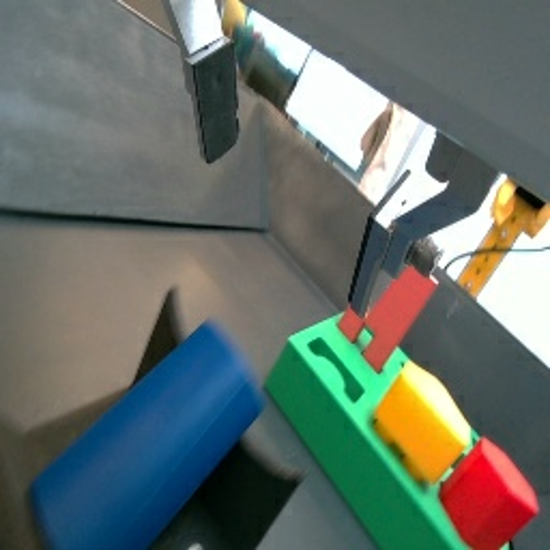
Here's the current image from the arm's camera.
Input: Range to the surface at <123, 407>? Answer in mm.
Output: 163
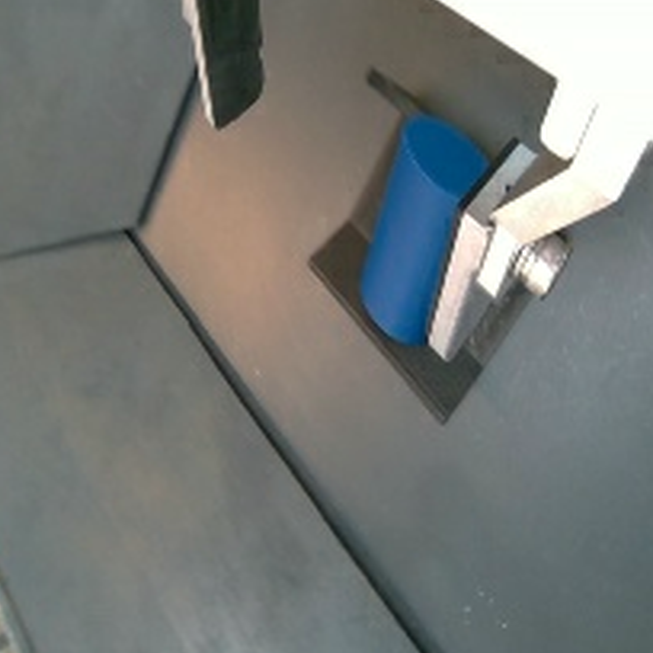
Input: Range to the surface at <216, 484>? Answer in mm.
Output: 393
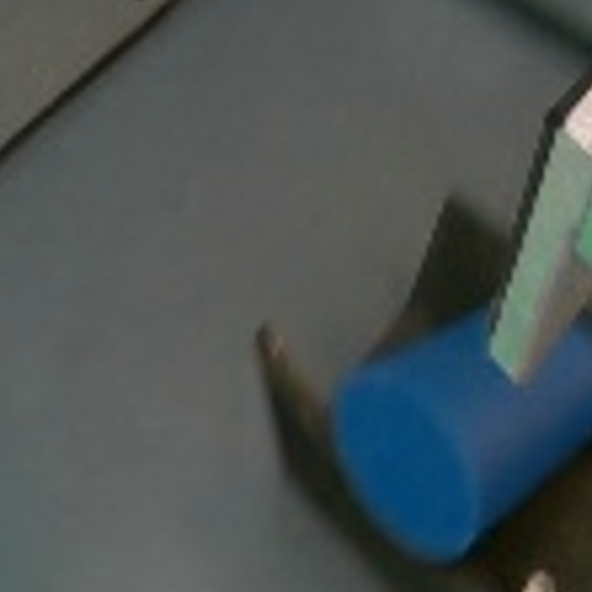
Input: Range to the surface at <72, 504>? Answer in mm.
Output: 343
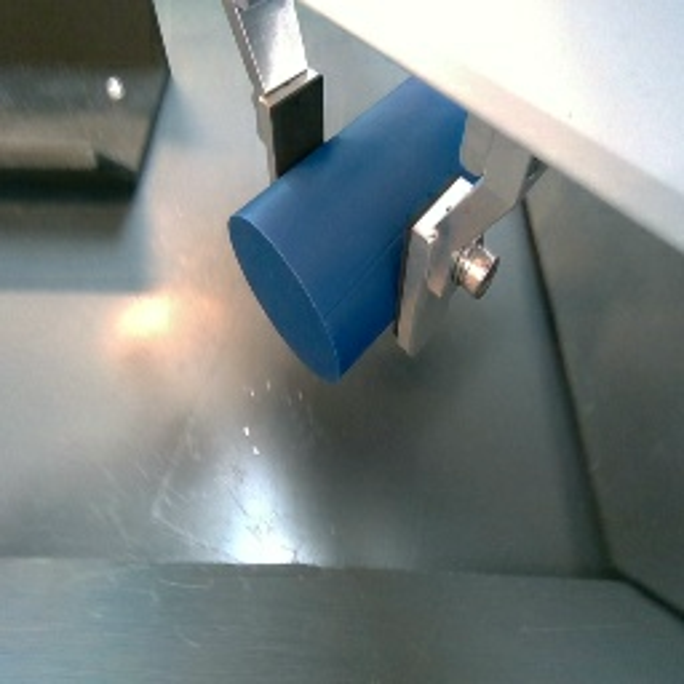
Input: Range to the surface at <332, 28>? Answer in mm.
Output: 287
